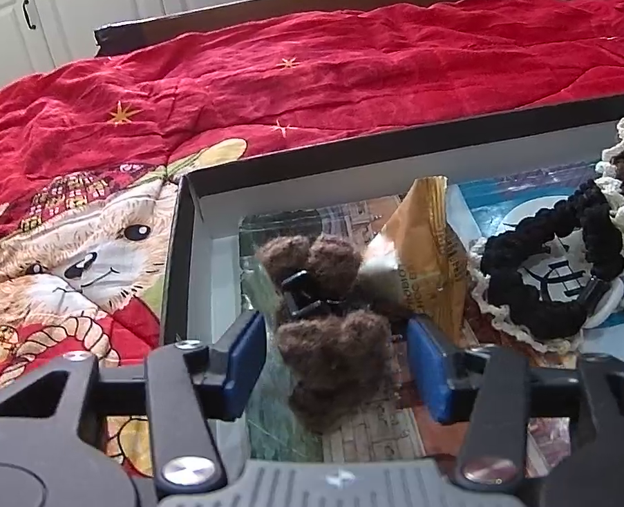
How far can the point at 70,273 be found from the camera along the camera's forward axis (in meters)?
0.246

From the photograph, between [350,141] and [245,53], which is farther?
[245,53]

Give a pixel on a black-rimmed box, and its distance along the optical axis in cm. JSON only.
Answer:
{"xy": [417, 157], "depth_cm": 23.4}

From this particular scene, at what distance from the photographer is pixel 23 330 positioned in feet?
0.714

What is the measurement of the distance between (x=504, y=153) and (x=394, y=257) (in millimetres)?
105

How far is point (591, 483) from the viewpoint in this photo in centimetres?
5.4

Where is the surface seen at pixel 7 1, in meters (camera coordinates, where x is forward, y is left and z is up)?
(1.381, 1.064, 0.825)

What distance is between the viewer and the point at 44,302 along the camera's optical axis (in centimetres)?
23.2

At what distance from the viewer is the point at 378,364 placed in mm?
147

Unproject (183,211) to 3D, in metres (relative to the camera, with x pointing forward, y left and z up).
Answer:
(0.210, 0.054, 0.017)

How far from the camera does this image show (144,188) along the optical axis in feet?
0.938

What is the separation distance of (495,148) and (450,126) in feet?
0.087

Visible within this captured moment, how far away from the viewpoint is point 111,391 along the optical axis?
94 mm

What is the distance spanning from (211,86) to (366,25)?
0.147 m

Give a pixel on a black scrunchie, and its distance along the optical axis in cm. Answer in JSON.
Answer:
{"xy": [549, 271], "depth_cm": 19.2}

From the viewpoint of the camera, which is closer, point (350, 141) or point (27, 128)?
point (350, 141)

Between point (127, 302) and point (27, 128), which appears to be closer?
point (127, 302)

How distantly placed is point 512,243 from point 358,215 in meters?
0.075

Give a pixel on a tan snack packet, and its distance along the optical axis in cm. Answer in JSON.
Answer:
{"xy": [428, 244], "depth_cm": 16.8}

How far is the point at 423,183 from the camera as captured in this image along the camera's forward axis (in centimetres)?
17.1

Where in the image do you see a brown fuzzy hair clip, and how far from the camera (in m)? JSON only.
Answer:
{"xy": [331, 354], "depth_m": 0.142}
